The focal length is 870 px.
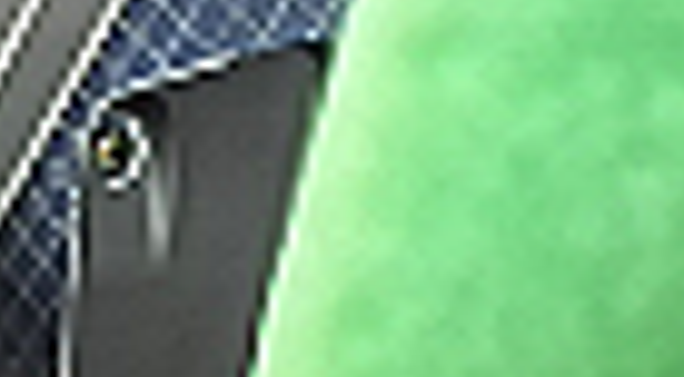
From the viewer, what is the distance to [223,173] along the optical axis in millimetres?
618

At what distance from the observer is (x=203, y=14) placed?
1.03 m

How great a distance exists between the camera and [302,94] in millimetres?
596

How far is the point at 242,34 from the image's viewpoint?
3.260 ft

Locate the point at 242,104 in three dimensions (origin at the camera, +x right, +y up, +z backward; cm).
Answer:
(-7.1, 5.9, -62.1)

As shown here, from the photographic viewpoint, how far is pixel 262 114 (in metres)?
0.61

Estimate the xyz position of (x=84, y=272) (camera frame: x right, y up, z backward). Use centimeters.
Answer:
(-20.5, -6.7, -67.7)

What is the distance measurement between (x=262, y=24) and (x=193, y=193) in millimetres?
399

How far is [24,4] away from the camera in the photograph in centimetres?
101.1

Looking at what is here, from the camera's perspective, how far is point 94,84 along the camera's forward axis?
111.7 cm

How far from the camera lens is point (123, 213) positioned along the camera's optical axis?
662 mm

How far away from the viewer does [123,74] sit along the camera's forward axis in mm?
1089

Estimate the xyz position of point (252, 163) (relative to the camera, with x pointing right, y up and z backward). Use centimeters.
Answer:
(-6.2, 1.7, -60.5)
